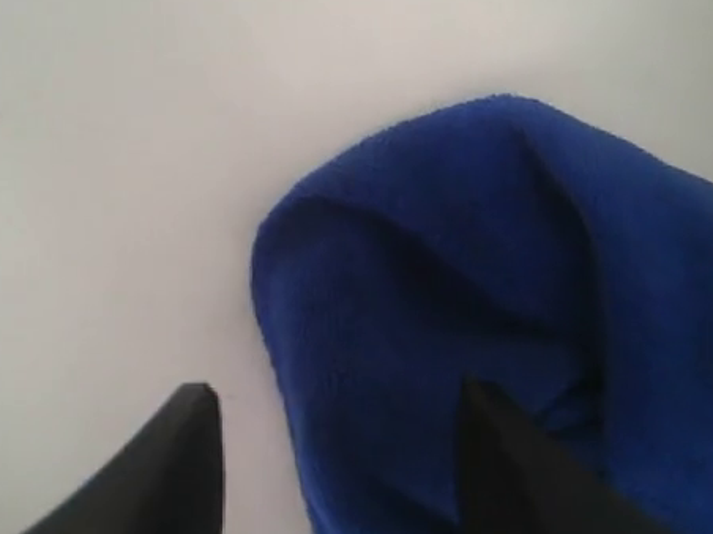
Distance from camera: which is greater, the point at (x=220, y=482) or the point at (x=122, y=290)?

the point at (x=122, y=290)

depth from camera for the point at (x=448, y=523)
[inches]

6.3in

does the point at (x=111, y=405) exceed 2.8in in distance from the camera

yes

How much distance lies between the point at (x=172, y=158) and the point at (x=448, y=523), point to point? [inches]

3.7in

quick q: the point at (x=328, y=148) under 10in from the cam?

yes

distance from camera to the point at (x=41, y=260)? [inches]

5.9in

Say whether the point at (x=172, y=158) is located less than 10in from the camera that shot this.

yes

